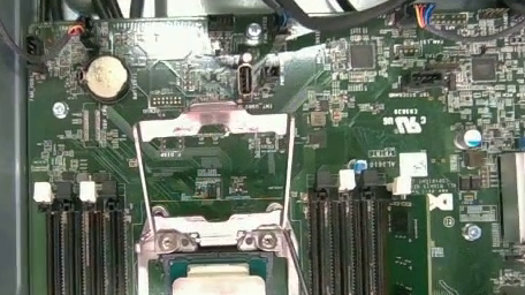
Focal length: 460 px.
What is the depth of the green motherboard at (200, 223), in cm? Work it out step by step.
Real size ≈ 22.5 cm
Edge pixels: (29, 220), (502, 229)
Size in pixels = sqrt((502 - 29)^2 + (229 - 220)^2) = 473 px
Depth = focal length * real size / size in pixels = 460 * 22.5 / 473 = 21.9 cm
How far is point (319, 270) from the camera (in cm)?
21.4
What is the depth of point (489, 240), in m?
0.21
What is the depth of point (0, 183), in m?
0.20
